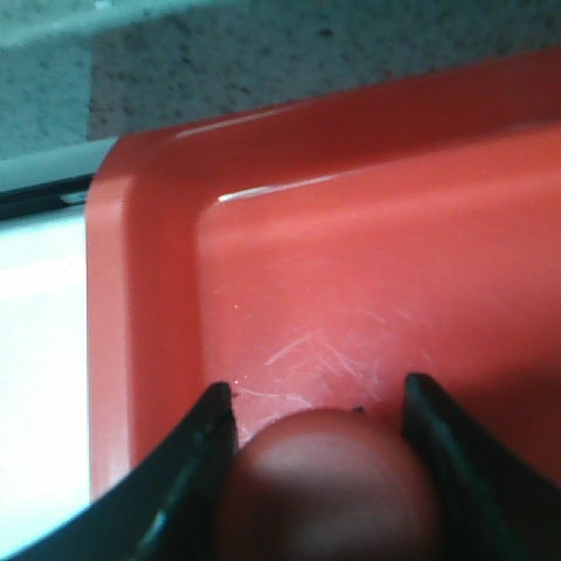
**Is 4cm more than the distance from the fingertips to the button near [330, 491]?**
yes

